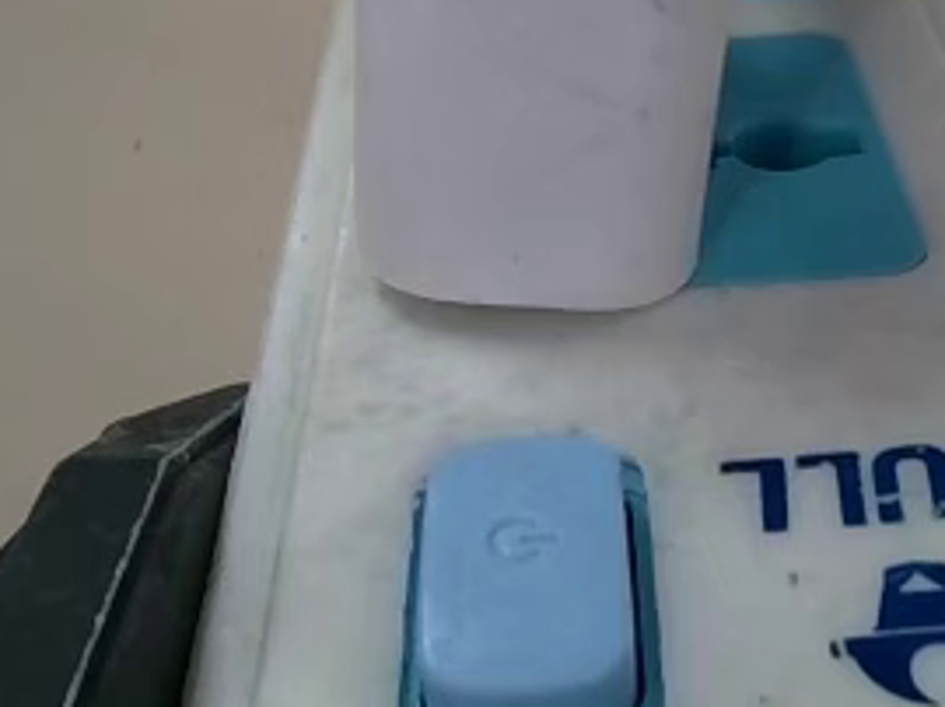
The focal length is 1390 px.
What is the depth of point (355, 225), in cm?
9.9
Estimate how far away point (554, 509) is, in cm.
7.4
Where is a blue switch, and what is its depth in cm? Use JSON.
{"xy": [526, 617], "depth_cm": 6.8}
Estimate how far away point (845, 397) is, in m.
0.083
